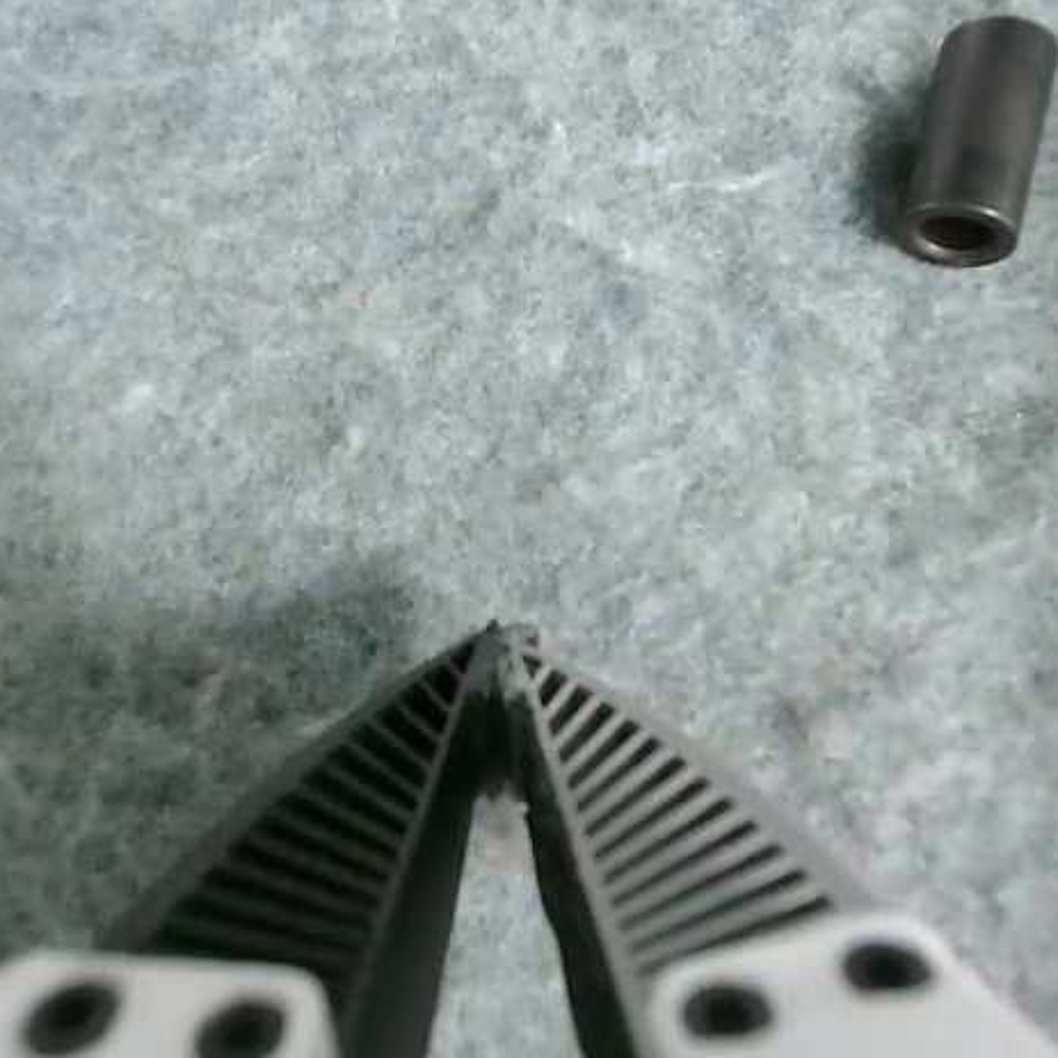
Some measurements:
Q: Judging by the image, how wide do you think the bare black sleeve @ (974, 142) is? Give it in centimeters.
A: 1.7 centimeters
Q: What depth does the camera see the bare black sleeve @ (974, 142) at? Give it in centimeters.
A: 15.1 centimeters
